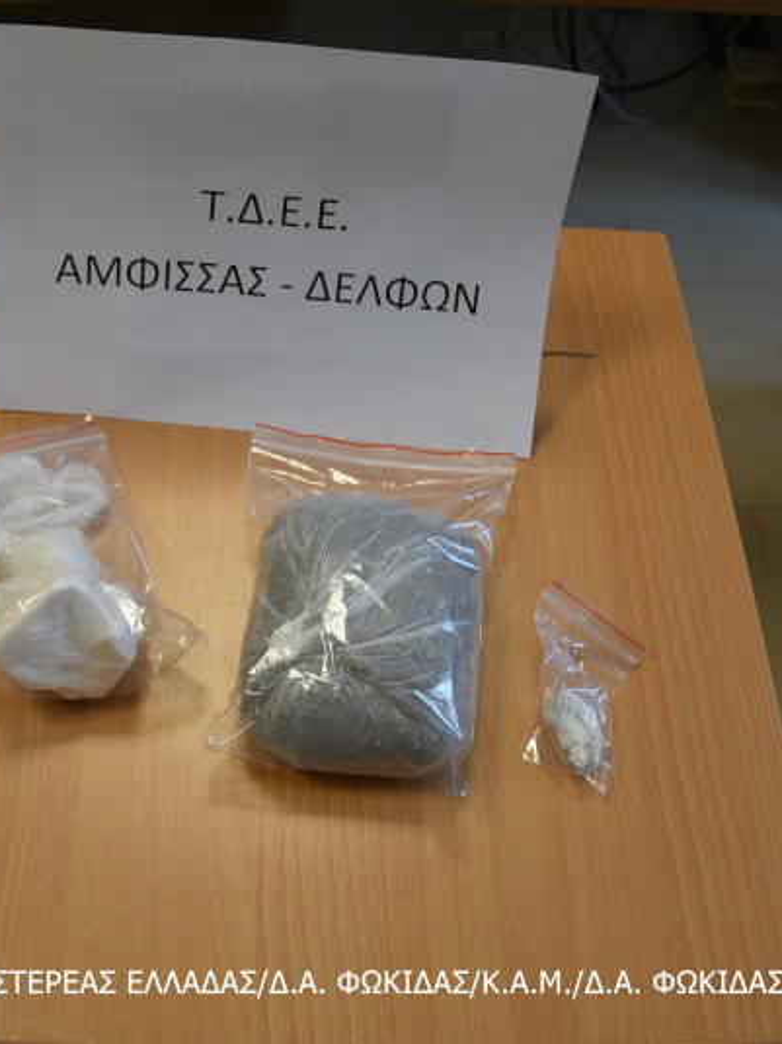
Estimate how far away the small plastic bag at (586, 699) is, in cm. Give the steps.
Endpoints: (577, 596), (534, 764)
Real span ~ 8.1 cm
Apparent span = sqrt((577 - 534)**2 + (764 - 596)**2) = 173 px
Focal length ~ 2250 px
Distance from the camera = focal length * real span / apparent span = 2250 * 8.1 / 173 = 105.3 cm
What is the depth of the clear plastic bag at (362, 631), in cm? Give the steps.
Endpoints: (386, 445), (335, 774)
Real span ~ 16.0 cm
Apparent span = sqrt((386 - 335)**2 + (774 - 445)**2) = 333 px
Distance from the camera = focal length * real span / apparent span = 2250 * 16.0 / 333 = 108.1 cm
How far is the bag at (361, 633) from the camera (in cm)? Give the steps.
Endpoints: (384, 444), (335, 773)
Real span ~ 16.0 cm
Apparent span = sqrt((384 - 335)**2 + (773 - 444)**2) = 333 px
Distance from the camera = focal length * real span / apparent span = 2250 * 16.0 / 333 = 108.1 cm
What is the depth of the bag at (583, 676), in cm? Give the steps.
Endpoints: (578, 597), (536, 765)
Real span ~ 8.1 cm
Apparent span = sqrt((578 - 536)**2 + (765 - 597)**2) = 173 px
Distance from the camera = focal length * real span / apparent span = 2250 * 8.1 / 173 = 105.3 cm
